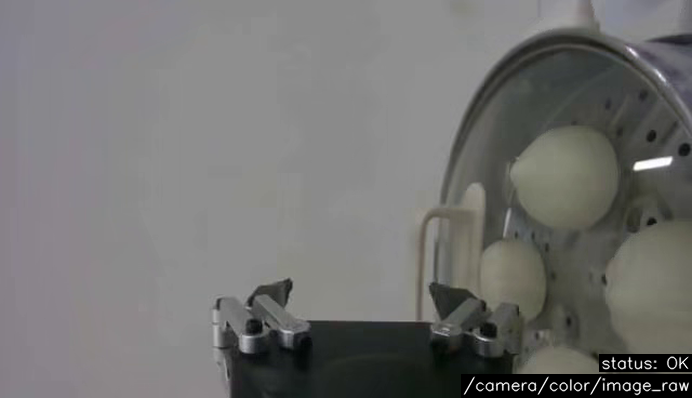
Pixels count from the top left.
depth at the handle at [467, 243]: 30.2 centimeters
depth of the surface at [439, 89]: 59.2 centimeters
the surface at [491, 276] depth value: 34.0 centimeters
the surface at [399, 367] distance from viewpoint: 14.0 centimeters
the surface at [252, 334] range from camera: 15.0 centimeters
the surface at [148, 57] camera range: 55.9 centimeters
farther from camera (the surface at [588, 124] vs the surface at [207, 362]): the surface at [207, 362]
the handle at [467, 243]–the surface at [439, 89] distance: 37.1 centimeters
